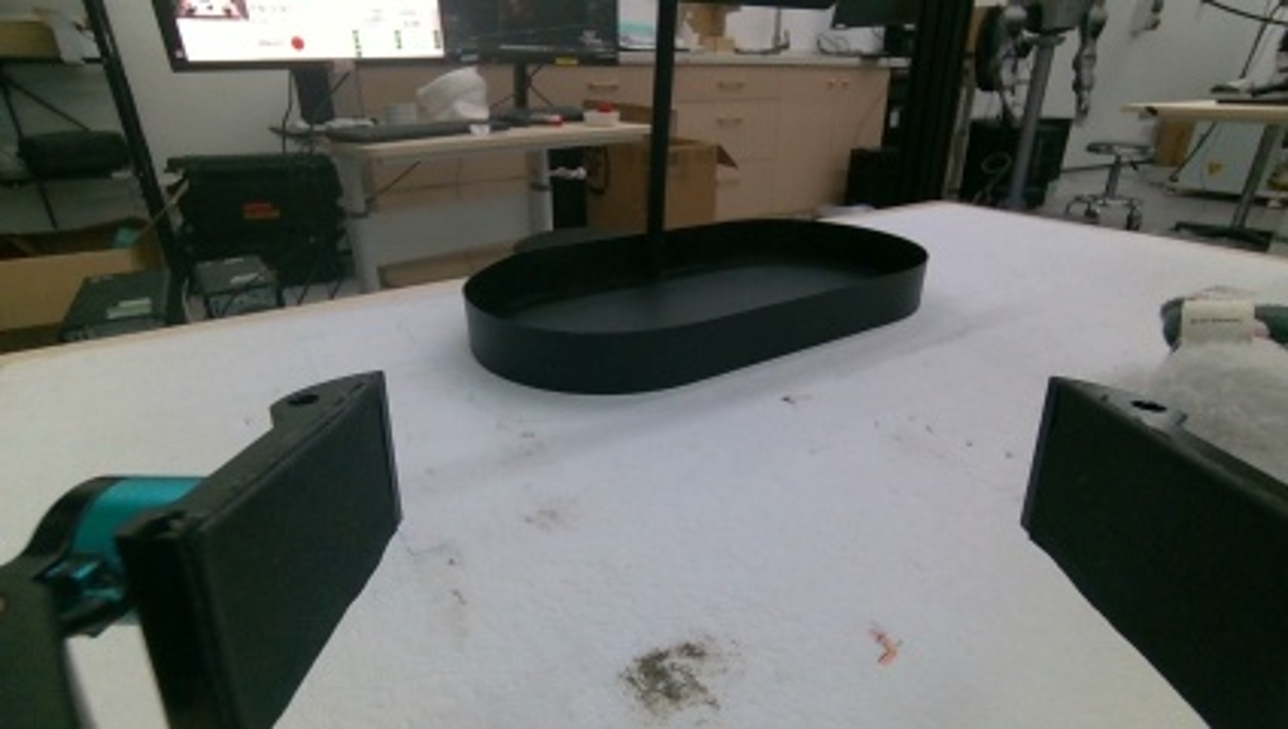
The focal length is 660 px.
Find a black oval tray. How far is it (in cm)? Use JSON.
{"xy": [615, 314], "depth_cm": 39.1}
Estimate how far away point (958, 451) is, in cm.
25.4
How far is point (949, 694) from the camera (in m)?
0.15
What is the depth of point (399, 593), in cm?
18.4
